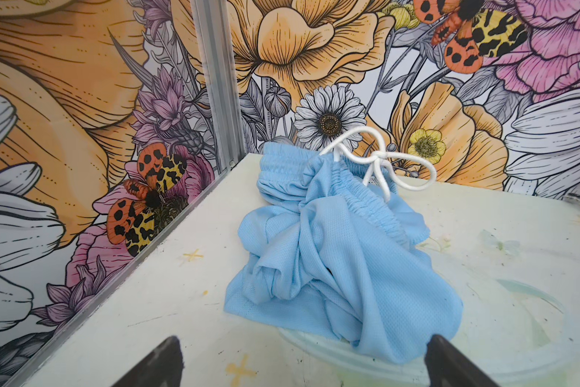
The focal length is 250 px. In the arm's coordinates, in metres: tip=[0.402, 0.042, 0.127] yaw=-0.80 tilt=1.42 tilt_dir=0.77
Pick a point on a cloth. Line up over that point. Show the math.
Cloth: at (328, 257)
Spot straight below the gripper: below the picture
Offset right in the picture ≈ 0.021 m
Offset up in the picture ≈ 0.094 m
Picture right, in the arm's axes = (cos(yaw), sin(yaw)) = (cos(-0.80), sin(-0.80)) = (0.697, -0.717)
Picture up, in the arm's axes = (-sin(yaw), cos(yaw)) = (0.717, 0.697)
Move = offset right × picture right + offset up × picture up = 0.021 × (0.697, -0.717) + 0.094 × (0.717, 0.697) = (0.082, 0.050) m
Target = tip + move = (0.402, 0.042) + (0.082, 0.050) = (0.484, 0.092) m
Length of the move = √(0.082² + 0.050²) = 0.096 m
Already lined up (within 0.02 m)? 0.096 ≥ 0.02, so no
